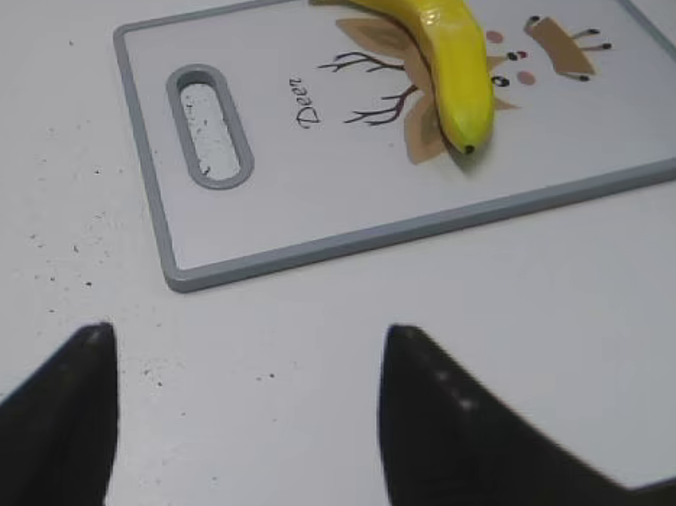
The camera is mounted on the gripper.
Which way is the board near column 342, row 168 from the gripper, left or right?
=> right
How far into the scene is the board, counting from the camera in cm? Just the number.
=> 43.0
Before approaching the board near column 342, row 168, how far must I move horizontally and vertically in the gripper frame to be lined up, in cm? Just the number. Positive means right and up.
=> [6.1, -6.6]
